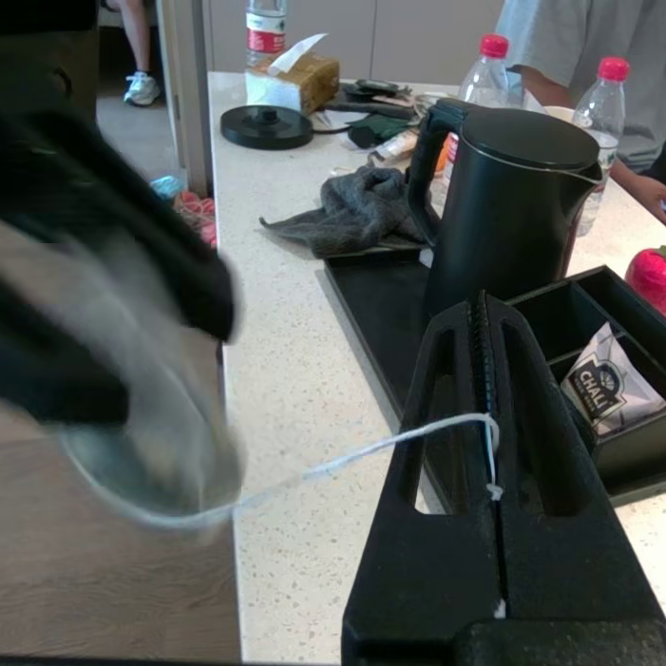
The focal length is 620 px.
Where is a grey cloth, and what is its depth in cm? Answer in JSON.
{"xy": [362, 217], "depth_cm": 71.4}
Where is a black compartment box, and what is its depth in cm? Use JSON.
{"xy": [662, 447], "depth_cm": 45.6}
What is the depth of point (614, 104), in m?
0.722
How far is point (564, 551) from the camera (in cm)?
7.5
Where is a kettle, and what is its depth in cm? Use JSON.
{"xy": [526, 169], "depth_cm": 48.0}
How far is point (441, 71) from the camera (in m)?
2.189
